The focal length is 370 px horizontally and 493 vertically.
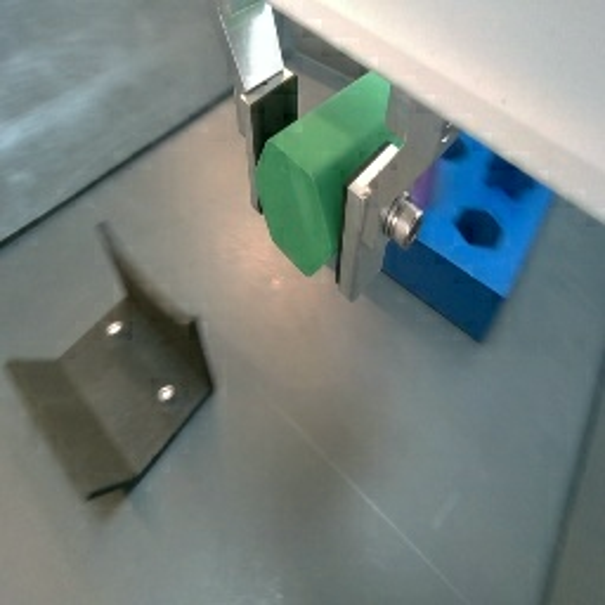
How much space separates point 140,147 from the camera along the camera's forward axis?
0.471 meters

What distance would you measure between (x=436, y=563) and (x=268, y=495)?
12.0 centimetres

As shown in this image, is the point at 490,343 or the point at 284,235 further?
the point at 490,343

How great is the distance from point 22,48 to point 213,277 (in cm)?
30.0

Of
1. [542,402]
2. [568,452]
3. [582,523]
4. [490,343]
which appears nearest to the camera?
[582,523]

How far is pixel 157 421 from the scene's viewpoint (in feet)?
0.949

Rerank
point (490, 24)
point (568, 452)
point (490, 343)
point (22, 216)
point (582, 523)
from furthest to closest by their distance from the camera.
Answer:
point (22, 216)
point (490, 343)
point (568, 452)
point (582, 523)
point (490, 24)

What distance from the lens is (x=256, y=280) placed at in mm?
371

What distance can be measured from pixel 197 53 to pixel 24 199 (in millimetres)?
269

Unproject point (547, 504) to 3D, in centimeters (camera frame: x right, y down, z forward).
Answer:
(18.2, 11.0, 26.5)

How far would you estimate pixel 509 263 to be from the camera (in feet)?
1.024

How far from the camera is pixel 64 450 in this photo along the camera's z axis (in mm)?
248

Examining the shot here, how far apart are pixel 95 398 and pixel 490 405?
1.064ft

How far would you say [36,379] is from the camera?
284mm

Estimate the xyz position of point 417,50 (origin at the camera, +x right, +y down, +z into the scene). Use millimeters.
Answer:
(23, -36, 71)

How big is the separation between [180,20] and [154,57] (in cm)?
6.3

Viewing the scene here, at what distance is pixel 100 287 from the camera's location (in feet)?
1.202

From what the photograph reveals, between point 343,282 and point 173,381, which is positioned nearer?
point 343,282

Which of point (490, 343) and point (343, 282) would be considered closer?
point (343, 282)

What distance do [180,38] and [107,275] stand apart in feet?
0.953

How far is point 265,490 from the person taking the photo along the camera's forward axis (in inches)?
10.67

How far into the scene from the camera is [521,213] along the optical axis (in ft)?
1.124

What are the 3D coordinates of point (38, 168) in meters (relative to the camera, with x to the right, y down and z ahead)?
(-0.288, -0.112, 0.410)
